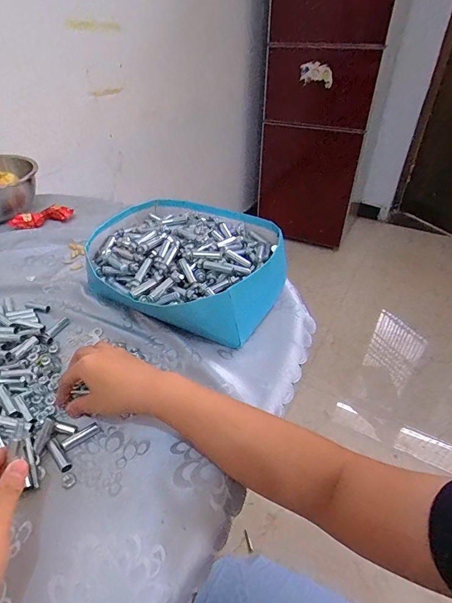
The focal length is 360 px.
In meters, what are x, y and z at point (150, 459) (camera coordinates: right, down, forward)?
(-0.080, 0.167, 0.372)

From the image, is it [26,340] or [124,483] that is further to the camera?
[26,340]

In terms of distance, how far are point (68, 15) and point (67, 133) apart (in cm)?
29.4

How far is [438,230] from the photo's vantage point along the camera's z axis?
2.42m

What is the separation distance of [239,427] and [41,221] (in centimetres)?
65.4

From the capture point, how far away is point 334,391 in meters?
1.40

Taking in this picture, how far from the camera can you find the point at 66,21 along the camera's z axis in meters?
0.96

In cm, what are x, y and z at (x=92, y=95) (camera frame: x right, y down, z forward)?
(-40.8, -62.5, 109.1)

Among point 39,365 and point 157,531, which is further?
point 39,365

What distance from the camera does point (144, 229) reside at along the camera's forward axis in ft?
1.96

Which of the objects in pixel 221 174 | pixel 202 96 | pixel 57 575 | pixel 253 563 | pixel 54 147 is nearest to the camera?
pixel 57 575

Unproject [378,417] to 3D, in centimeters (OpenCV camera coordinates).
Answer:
(56.8, 43.6, 133.8)

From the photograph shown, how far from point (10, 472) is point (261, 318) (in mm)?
359

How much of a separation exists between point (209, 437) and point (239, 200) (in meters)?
1.93

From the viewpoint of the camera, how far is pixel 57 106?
1.06 meters

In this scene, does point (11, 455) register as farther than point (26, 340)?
No

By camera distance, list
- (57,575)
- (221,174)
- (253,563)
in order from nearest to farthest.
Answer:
(57,575)
(253,563)
(221,174)

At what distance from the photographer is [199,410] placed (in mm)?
346

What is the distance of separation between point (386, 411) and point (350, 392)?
0.14 meters

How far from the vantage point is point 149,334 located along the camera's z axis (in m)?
0.51

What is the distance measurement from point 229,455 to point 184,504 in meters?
0.06

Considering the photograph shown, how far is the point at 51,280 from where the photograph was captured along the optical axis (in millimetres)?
608

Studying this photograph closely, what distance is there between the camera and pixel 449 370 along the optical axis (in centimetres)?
159.1
